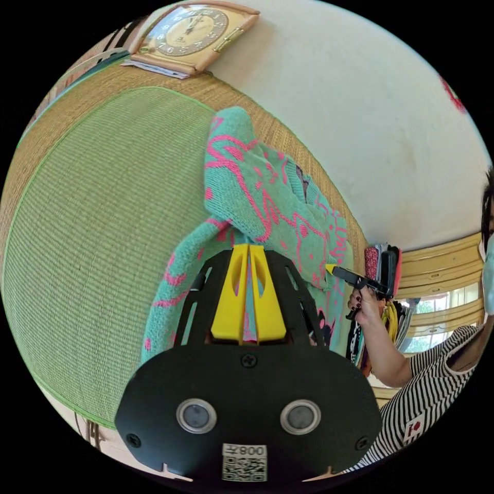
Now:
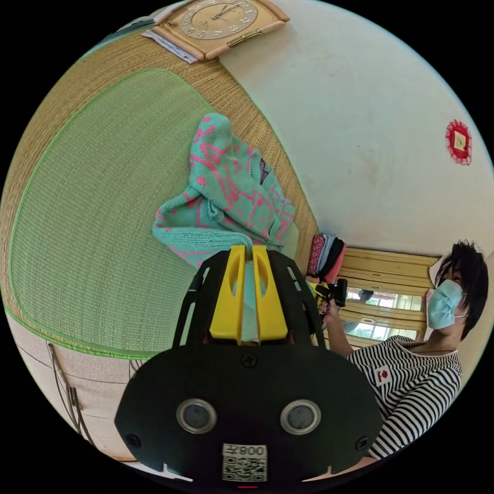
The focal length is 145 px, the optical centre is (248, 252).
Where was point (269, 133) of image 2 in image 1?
[293, 139]
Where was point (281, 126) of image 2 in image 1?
[303, 129]
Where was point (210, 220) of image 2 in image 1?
hidden
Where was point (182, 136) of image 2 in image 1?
[190, 145]
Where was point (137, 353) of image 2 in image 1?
hidden
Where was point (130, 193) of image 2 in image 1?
[121, 226]
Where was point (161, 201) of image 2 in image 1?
[169, 233]
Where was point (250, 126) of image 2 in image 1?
[271, 133]
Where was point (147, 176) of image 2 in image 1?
[145, 199]
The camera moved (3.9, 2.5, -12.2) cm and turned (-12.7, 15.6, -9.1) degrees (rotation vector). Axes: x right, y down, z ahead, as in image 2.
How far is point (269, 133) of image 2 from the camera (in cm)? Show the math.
In image 1: (293, 139)
Lens distortion: too large to triangulate
Estimated depth ~ 48.2 cm
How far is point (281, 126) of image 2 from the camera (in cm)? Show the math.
In image 1: (303, 129)
Lens distortion: too large to triangulate
Estimated depth ~ 46.4 cm
